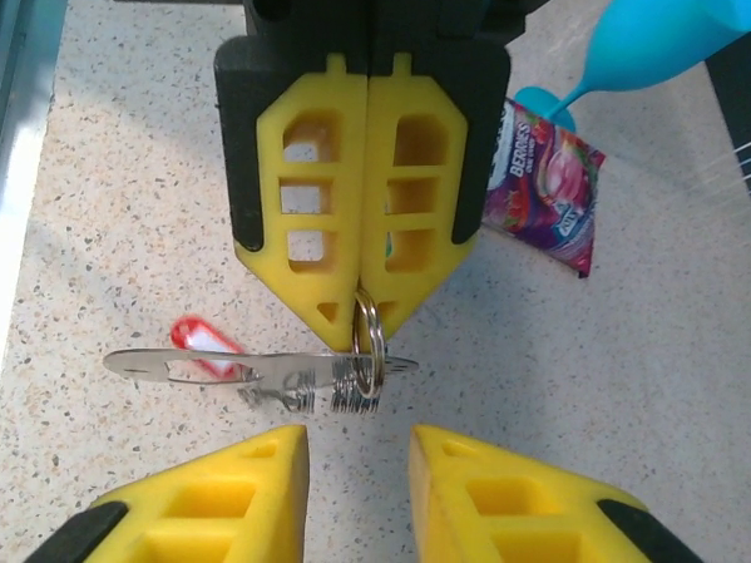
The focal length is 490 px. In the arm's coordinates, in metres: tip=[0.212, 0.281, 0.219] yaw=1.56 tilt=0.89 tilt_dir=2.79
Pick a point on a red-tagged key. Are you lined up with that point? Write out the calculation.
Red-tagged key: pixel (192, 331)
Spot straight below the gripper: (215, 451)
Offset right in the picture ≈ -0.020 m
Offset up in the picture ≈ 0.067 m
Picture right, in the arm's axes = (cos(yaw), sin(yaw)) = (cos(1.56), sin(1.56)) = (0.011, 1.000)
Picture up, in the arm's axes = (-sin(yaw), cos(yaw)) = (-1.000, 0.011)
Move = offset right × picture right + offset up × picture up = -0.020 × (0.011, 1.000) + 0.067 × (-1.000, 0.011) = (-0.067, -0.019) m
Goal = tip + move = (0.212, 0.281) + (-0.067, -0.019) = (0.145, 0.262) m
Distance to move = √((-0.067)² + (-0.019)²) = 0.070 m
Lined up (within 0.02 m)? 0.070 ≥ 0.02, so no
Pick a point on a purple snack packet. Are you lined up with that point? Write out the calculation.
Purple snack packet: pixel (543, 179)
Spot straight below the gripper: (215, 451)
Offset right in the picture ≈ 0.237 m
Offset up in the picture ≈ 0.207 m
Picture right, in the arm's axes = (cos(yaw), sin(yaw)) = (cos(1.56), sin(1.56)) = (0.011, 1.000)
Picture up, in the arm's axes = (-sin(yaw), cos(yaw)) = (-1.000, 0.011)
Move = offset right × picture right + offset up × picture up = 0.237 × (0.011, 1.000) + 0.207 × (-1.000, 0.011) = (-0.204, 0.239) m
Goal = tip + move = (0.212, 0.281) + (-0.204, 0.239) = (0.008, 0.520) m
Distance to move = √((-0.204)² + 0.239²) = 0.314 m
Lined up (within 0.02 m)? 0.314 ≥ 0.02, so no
